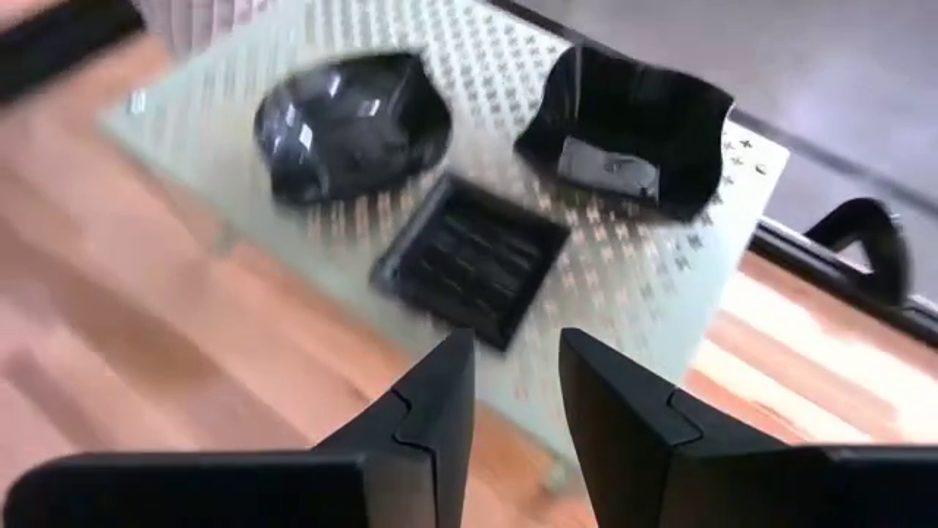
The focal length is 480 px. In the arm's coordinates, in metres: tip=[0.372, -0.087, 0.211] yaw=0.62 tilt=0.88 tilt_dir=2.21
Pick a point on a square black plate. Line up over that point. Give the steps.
Square black plate: pixel (463, 264)
Where the gripper would land: (507, 423)
Error right in the picture ≈ -0.017 m
Error up in the picture ≈ 0.065 m
Picture right, in the arm's axes = (cos(yaw), sin(yaw)) = (cos(0.62), sin(0.62)) = (0.814, 0.581)
Picture up, in the arm's axes = (-sin(yaw), cos(yaw)) = (-0.581, 0.814)
Move = error right · picture right + error up · picture up = -0.017 · (0.814, 0.581) + 0.065 · (-0.581, 0.814) = (-0.052, 0.043) m
Goal = tip + move = (0.372, -0.087) + (-0.052, 0.043) = (0.320, -0.044) m
Length of the move = √((-0.052)² + 0.043²) = 0.067 m
Lined up already (within 0.02 m)? 0.067 ≥ 0.02, so no
